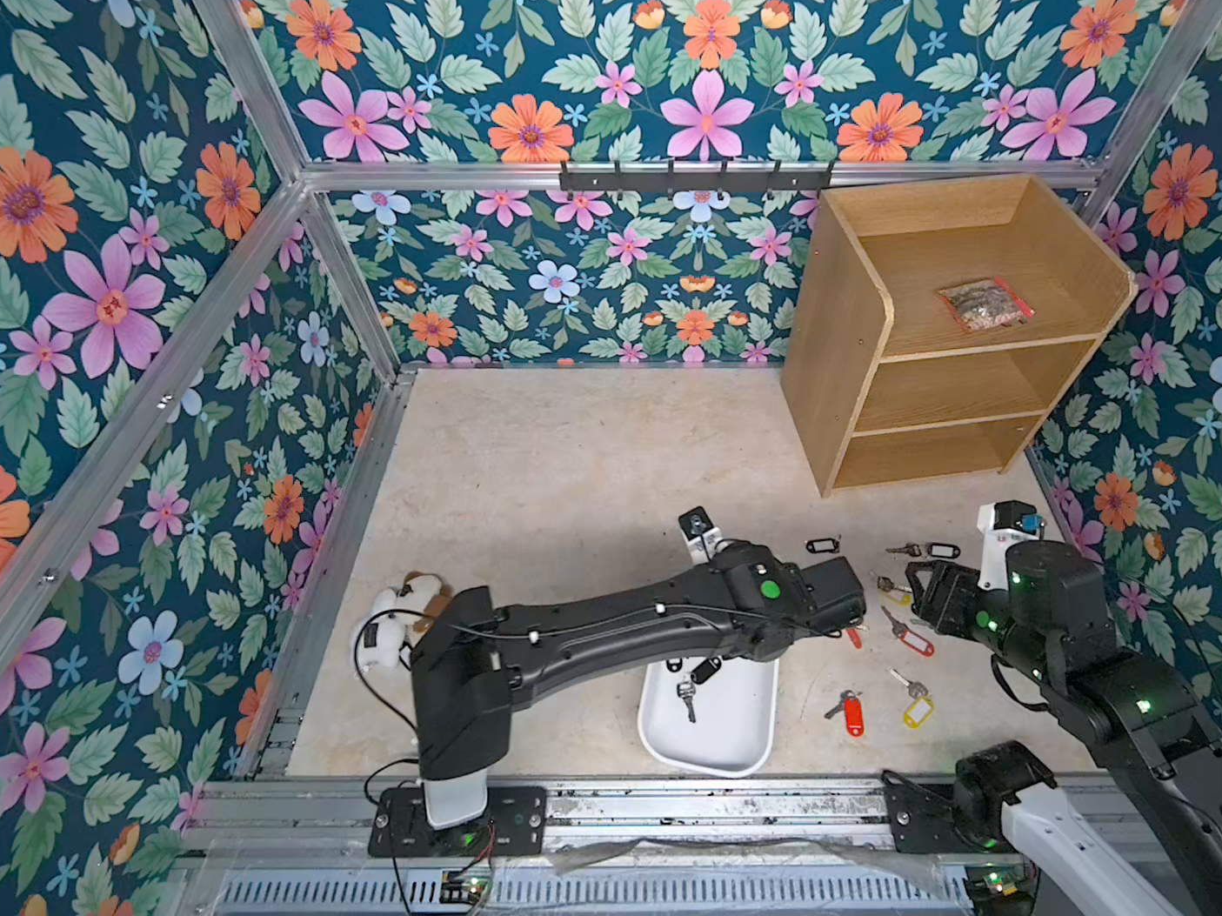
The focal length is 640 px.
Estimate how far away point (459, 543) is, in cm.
99.3
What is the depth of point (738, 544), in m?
0.557
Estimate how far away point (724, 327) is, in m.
1.205
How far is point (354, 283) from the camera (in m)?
1.086
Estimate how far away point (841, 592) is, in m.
0.566
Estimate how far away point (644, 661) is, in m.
0.489
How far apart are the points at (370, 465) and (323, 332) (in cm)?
23.9
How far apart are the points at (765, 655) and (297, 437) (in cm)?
81.7
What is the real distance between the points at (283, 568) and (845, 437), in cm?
85.4
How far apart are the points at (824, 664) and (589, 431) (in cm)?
54.3
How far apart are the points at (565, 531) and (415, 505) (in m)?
0.254
